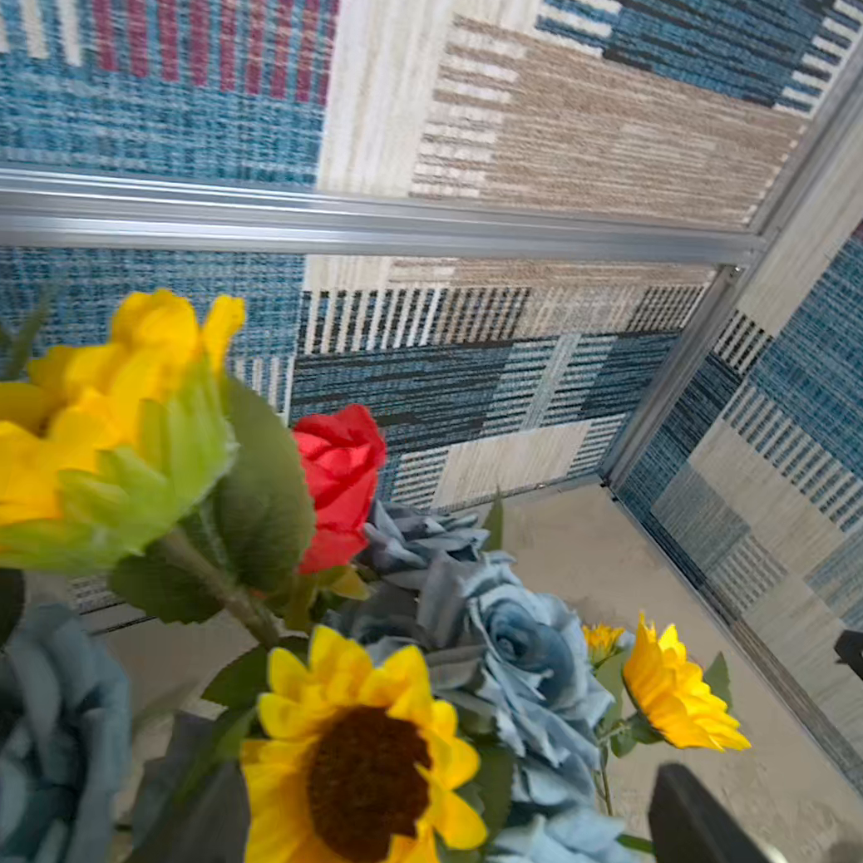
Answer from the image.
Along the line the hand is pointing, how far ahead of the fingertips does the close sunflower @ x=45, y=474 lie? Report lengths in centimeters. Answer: 3.0 cm
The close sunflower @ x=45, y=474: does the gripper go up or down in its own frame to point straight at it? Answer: up
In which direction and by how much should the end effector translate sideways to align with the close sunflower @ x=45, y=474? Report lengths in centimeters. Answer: left by 7.8 cm
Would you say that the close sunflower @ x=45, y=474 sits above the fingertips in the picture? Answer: yes
